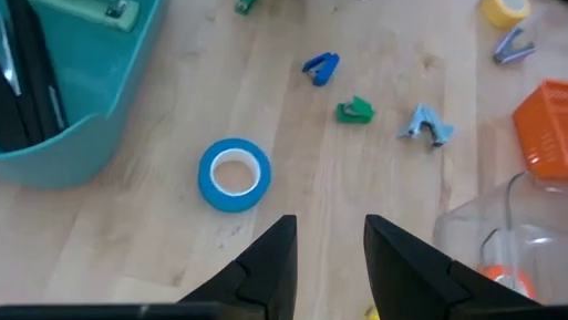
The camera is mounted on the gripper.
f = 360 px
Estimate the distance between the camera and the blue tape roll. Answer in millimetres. 312 mm
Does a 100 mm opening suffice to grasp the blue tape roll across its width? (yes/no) yes
